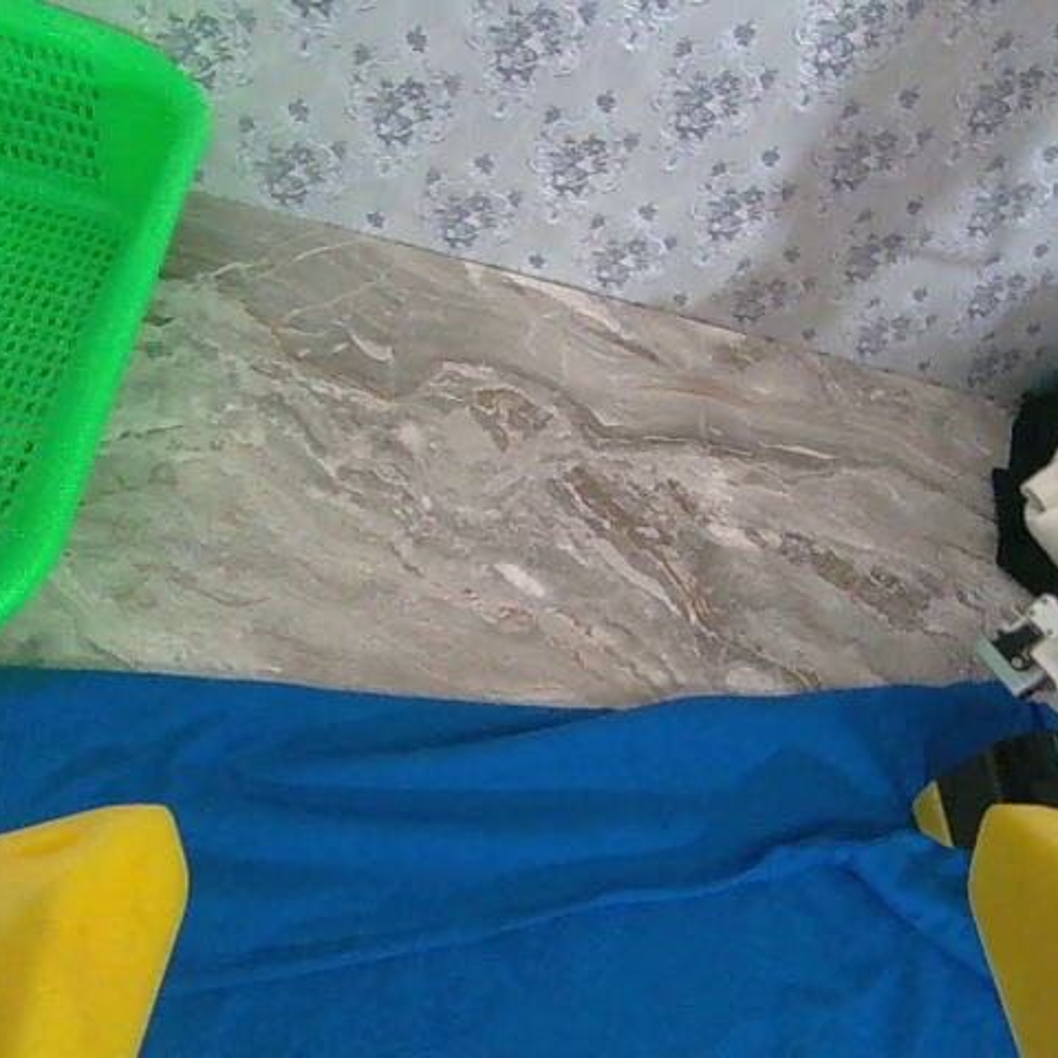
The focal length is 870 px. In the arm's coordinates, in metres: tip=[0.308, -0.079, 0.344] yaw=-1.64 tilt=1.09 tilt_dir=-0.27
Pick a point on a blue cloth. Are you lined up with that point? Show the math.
Blue cloth: pixel (510, 860)
Going straight down, the gripper lands at: (289, 1049)
Error right in the picture ~ 0.089 m
Error up in the picture ~ 0.081 m
Picture right, in the arm's axes = (cos(yaw), sin(yaw)) = (cos(-1.64), sin(-1.64)) = (-0.069, -0.998)
Picture up, in the arm's axes = (-sin(yaw), cos(yaw)) = (0.998, -0.069)
Move = error right * picture right + error up * picture up = 0.089 * (-0.069, -0.998) + 0.081 * (0.998, -0.069) = (0.075, -0.094) m
Goal = tip + move = (0.308, -0.079) + (0.075, -0.094) = (0.383, -0.173) m
Length of the move = sqrt(0.075**2 + (-0.094)**2) = 0.120 m
Lined up (within 0.02 m)? 0.120 >= 0.02, so no
